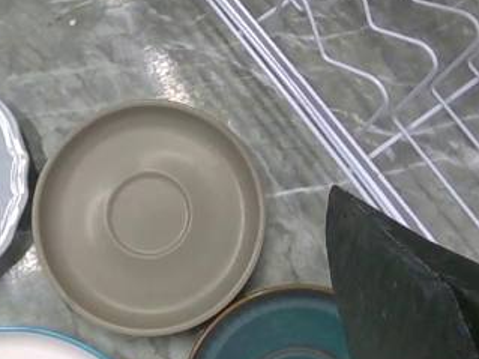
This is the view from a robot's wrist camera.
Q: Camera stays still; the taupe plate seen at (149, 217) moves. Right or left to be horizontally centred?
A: right
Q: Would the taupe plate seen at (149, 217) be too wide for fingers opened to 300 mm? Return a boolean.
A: false
